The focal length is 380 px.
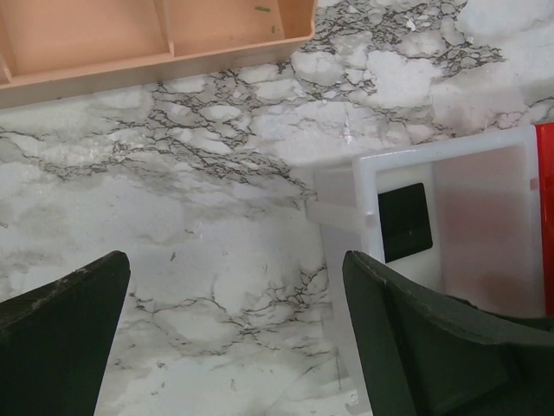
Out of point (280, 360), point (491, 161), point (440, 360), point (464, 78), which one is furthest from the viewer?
point (464, 78)

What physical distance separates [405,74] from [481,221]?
121 millimetres

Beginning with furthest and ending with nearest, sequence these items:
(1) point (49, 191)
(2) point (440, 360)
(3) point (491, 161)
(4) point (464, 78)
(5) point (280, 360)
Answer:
(4) point (464, 78), (5) point (280, 360), (3) point (491, 161), (1) point (49, 191), (2) point (440, 360)

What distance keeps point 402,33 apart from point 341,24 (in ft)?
0.163

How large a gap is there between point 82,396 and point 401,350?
3.52 inches

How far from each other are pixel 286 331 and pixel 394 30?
235mm

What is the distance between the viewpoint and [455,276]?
0.301 meters

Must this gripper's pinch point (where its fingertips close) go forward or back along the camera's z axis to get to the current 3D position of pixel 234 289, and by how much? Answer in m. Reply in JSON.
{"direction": "forward", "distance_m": 0.112}

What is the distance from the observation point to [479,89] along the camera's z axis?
12.19 inches

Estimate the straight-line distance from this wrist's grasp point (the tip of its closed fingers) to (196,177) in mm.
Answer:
112

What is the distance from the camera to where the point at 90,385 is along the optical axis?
0.356 ft

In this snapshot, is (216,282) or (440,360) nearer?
(440,360)

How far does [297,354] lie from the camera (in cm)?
28.0

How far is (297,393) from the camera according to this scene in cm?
28.2

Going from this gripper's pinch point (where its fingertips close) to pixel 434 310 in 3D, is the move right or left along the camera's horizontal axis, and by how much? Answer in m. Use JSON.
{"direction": "right", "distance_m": 0.052}

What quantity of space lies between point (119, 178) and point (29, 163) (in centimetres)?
5.2

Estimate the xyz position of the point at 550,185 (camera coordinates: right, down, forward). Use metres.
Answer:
(0.161, -0.014, 0.230)

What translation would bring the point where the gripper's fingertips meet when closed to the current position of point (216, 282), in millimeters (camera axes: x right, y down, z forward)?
(-26, 31, 108)

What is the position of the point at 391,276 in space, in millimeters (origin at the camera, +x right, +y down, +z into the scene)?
(35, 21, 115)

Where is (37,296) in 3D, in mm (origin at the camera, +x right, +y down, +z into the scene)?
(-61, 23, 91)

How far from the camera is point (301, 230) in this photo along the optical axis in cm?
27.2

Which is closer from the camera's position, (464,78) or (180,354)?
(180,354)

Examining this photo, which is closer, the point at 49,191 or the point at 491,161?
the point at 49,191

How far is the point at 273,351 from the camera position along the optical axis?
0.273 m

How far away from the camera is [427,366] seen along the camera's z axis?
0.083 metres

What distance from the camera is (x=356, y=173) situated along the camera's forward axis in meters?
0.193

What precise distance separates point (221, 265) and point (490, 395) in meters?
0.207
